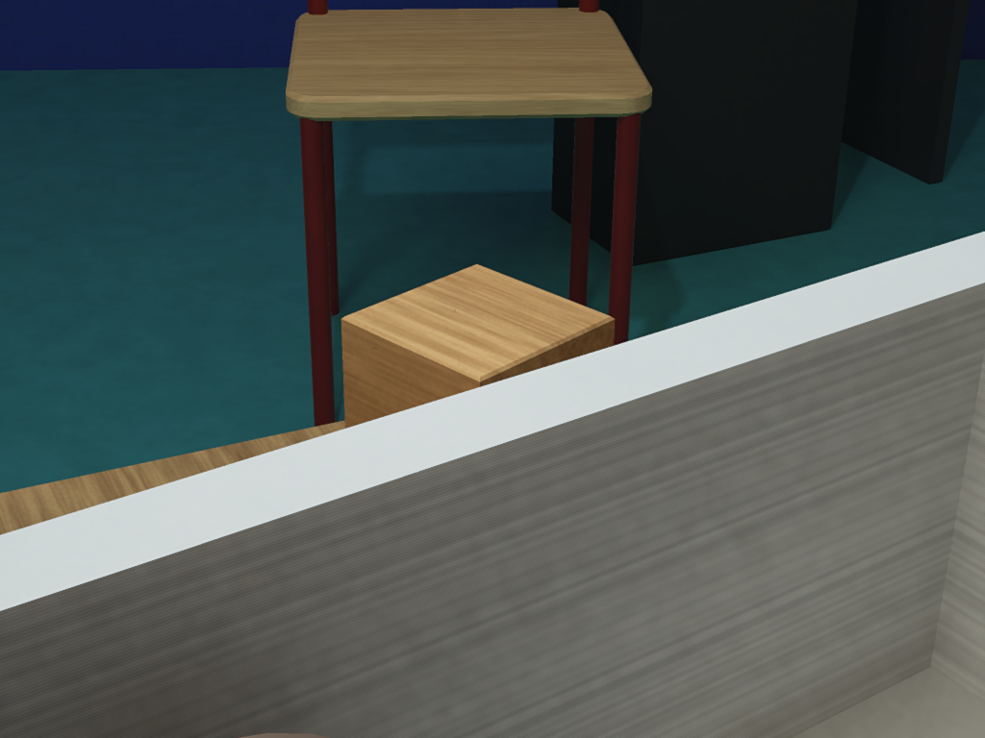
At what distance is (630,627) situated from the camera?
0.213m

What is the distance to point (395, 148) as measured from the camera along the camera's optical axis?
10.021ft

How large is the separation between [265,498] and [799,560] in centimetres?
9.1

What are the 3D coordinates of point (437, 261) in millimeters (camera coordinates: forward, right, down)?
(2549, -91, -176)

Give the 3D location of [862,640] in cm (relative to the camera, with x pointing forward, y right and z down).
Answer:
(24.8, 5.9, 4.3)

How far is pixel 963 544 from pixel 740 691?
47 millimetres

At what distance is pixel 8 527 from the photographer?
1.001 ft

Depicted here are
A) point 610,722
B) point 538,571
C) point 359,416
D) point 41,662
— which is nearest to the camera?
point 41,662

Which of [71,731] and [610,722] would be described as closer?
[71,731]

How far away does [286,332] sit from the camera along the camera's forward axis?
7.567 feet

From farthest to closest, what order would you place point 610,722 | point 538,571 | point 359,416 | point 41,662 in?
point 359,416 > point 610,722 > point 538,571 > point 41,662

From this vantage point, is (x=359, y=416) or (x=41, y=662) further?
(x=359, y=416)

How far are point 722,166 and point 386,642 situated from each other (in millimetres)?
2403

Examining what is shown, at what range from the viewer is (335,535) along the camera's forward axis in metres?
0.176

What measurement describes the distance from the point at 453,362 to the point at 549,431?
99mm

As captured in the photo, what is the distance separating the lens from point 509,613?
0.649 feet

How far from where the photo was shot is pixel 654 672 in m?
0.220

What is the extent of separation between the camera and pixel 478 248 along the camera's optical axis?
2.602 metres

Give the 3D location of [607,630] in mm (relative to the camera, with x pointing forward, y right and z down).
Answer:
(210, 16, 36)

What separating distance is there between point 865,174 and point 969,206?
224mm

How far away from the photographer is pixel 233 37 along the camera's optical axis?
3511mm

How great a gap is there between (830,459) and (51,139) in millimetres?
3038

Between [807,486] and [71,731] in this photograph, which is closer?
[71,731]
